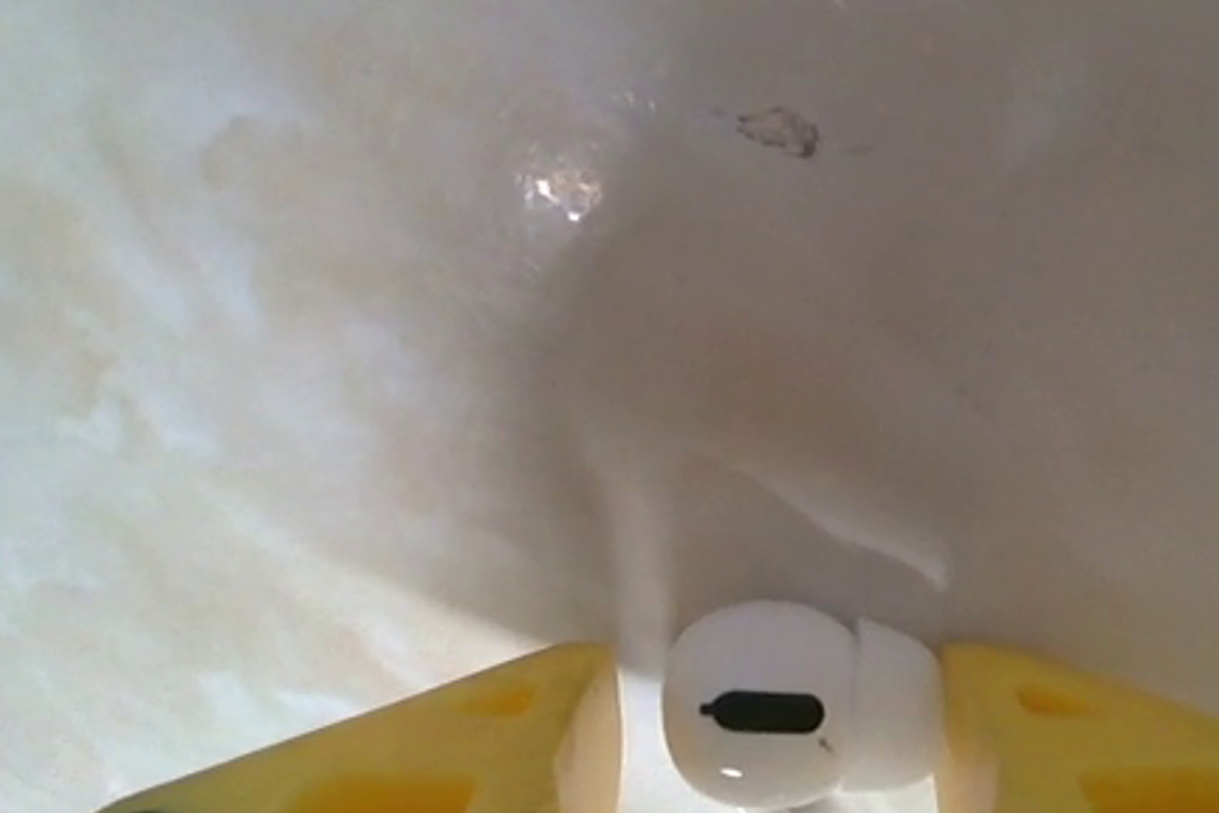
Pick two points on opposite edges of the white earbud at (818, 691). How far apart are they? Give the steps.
Actual size ≈ 1.9 cm
Opposite edges: (706, 794), (887, 629)
Size in pixels = √((887 − 706)² + (794 − 629)²) = 245 px
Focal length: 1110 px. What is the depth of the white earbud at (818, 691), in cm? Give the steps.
Depth = focal length × actual size ÷ size in pixels = 1110 × 1.9 ÷ 245 = 8.6 cm
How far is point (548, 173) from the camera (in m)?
0.081
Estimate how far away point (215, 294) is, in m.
0.091
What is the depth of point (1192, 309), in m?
0.076
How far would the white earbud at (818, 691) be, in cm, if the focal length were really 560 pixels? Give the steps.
Depth = focal length × actual size ÷ size in pixels = 560 × 1.9 ÷ 245 = 4.3 cm
